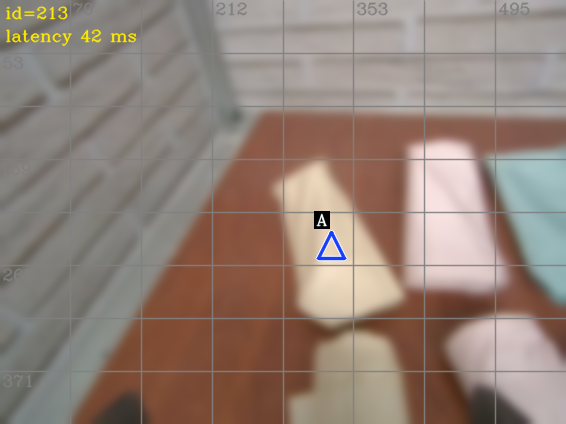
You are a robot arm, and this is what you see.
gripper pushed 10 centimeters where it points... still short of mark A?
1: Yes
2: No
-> 1: Yes
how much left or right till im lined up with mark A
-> 2.0 centimeters to the right.
